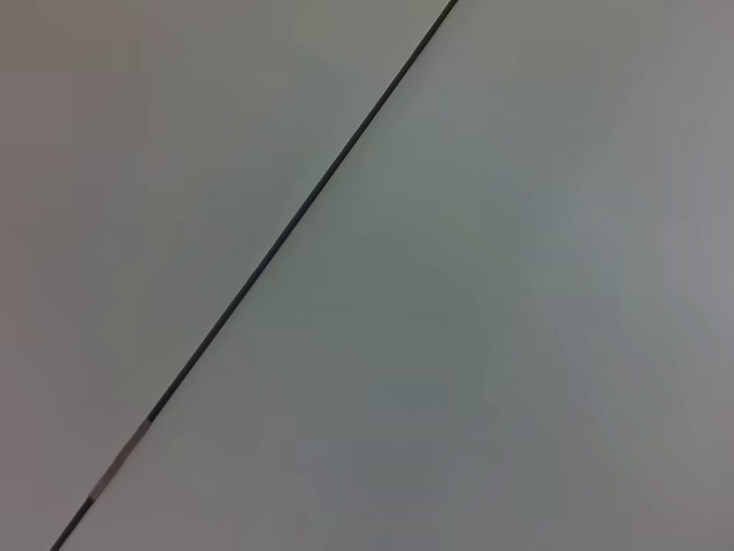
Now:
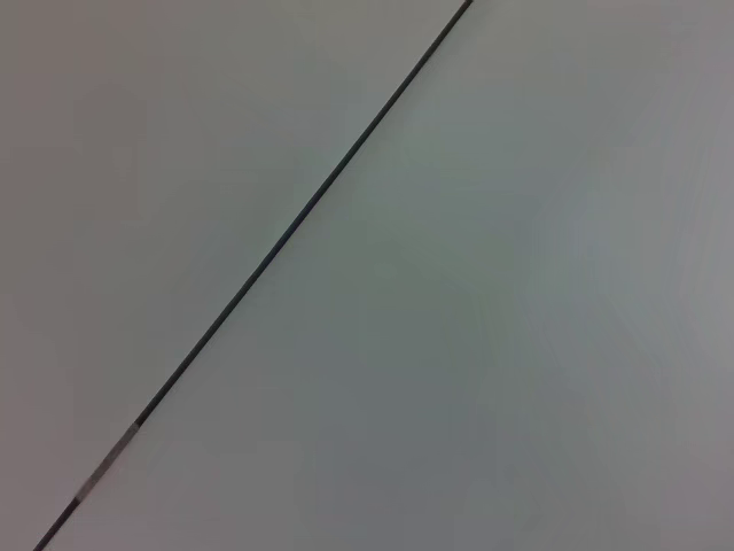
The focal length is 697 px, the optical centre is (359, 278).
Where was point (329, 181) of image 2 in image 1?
[327, 177]
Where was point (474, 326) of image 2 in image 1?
[474, 315]
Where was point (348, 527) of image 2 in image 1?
[357, 516]
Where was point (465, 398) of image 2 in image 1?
[468, 386]
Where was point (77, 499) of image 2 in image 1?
[91, 498]
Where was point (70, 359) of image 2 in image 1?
[79, 362]
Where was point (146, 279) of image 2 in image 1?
[150, 280]
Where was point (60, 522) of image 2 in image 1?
[75, 521]
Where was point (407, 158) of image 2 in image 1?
[403, 152]
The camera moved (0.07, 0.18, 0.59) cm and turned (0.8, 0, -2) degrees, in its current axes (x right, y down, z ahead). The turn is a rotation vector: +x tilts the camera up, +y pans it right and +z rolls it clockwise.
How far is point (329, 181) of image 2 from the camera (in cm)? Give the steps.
Same point in image 1: (327, 177)
Lens distortion: small
Corrected for the turn = (327, 177) rotated by (-0.8, 0, 2) degrees = (330, 186)
Disparity in y = 186 - 181 = 5 px, too small to triangulate
Depth by eye: about 39.5 cm
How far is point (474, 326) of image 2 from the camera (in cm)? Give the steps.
Same point in image 1: (474, 315)
Lens distortion: small
Corrected for the turn = (474, 315) rotated by (-0.8, 0, 2) degrees = (473, 329)
Disparity in y = 329 - 326 = 3 px, too small to triangulate
Depth by eye: about 39.8 cm
